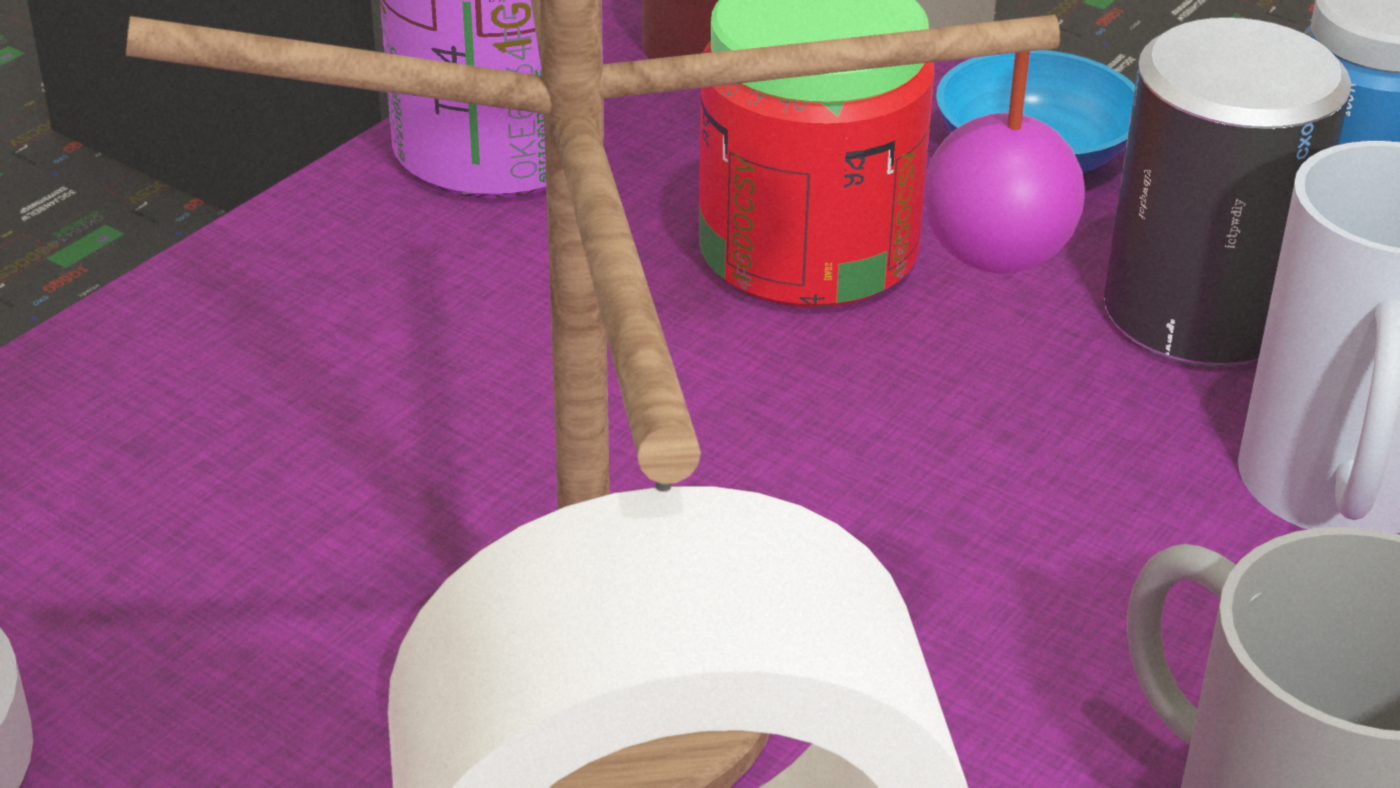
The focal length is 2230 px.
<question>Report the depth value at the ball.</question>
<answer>22.7 inches</answer>
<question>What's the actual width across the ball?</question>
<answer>1.6 inches</answer>
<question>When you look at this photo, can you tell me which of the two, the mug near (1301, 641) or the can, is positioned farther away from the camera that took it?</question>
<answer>the can</answer>
